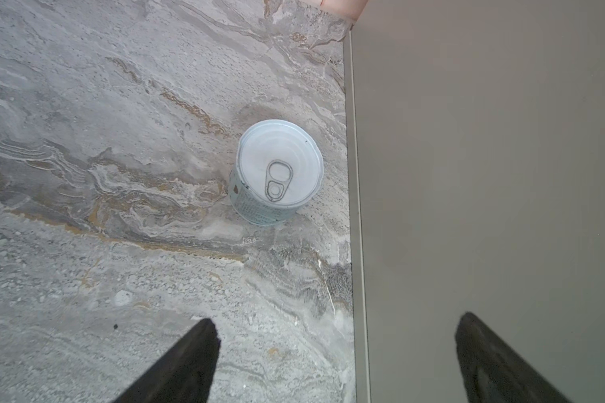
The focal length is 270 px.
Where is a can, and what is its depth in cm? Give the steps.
Location: (276, 175)
Opposite edges: (235, 163), (320, 186)
Apparent size = √((320 − 235)² + (186 − 163)²) = 88 px
True size ≈ 7.1 cm
Distance from the camera = focal length × true size ÷ apparent size = 270 × 7.1 ÷ 88 = 21.8 cm
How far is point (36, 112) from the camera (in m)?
0.214
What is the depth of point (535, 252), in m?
0.133
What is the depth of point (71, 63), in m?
0.237
